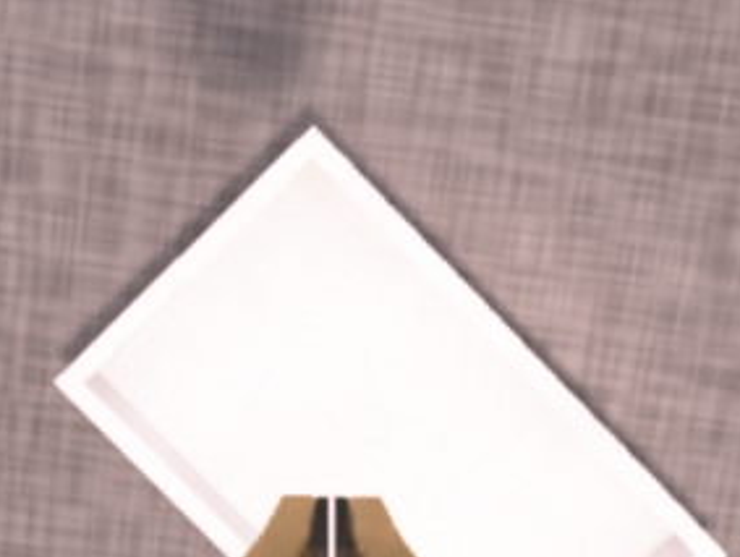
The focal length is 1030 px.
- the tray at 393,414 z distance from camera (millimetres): 402
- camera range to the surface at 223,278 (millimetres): 396
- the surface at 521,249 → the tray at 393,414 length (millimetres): 81
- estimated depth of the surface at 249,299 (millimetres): 397
